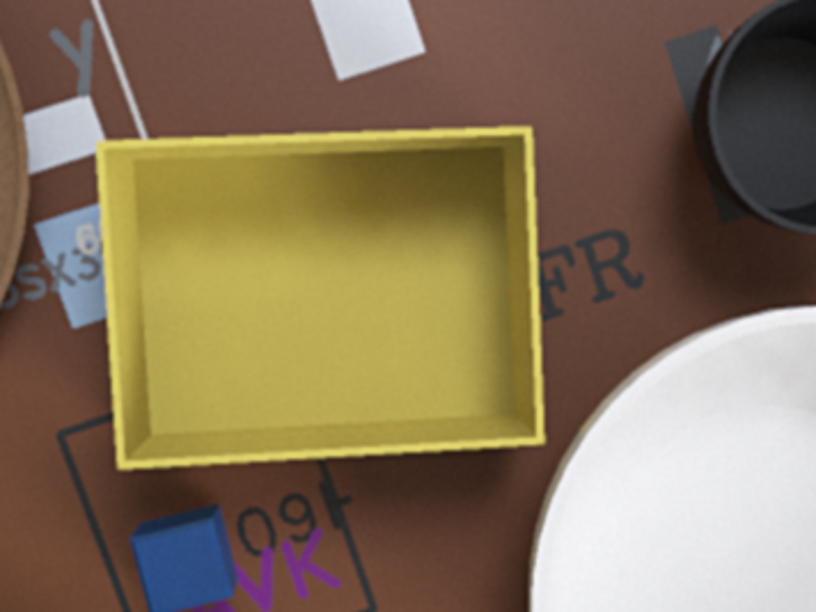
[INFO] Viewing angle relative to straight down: 4 deg
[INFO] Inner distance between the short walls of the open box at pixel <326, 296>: 4 inches
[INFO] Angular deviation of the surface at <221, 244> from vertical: 90 deg
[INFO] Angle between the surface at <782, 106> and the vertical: 90 deg
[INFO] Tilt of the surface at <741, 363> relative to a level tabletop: 47 deg
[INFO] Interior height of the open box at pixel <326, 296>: 2 inches
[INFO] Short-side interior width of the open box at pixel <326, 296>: 3 inches
